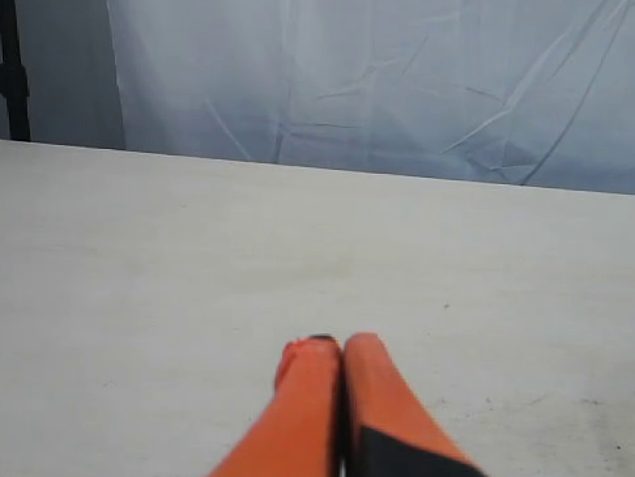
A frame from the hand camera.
Prompt: Estimate how far from the lens the surface at x=94, y=315 is.
Response: Estimated at 45.3 cm.

Prompt: Which is at less depth: the surface at x=265, y=459 or the surface at x=557, y=271?
Response: The surface at x=265, y=459 is nearer.

Prompt: The surface at x=612, y=144 is how far from the camera?
Response: Roughly 70.2 cm.

Prompt: Distance of the surface at x=68, y=396 from the lens?
Response: I'd say 38.7 cm.

Prompt: camera to the surface at x=605, y=115 distance pls
Response: Close to 68.6 cm.

Prompt: What's the distance from my viewpoint to the surface at x=514, y=332?
Response: It's about 45.4 cm away.

Prompt: How far is it from the surface at x=557, y=271 over to the surface at x=612, y=144?
Response: Approximately 25.2 cm.

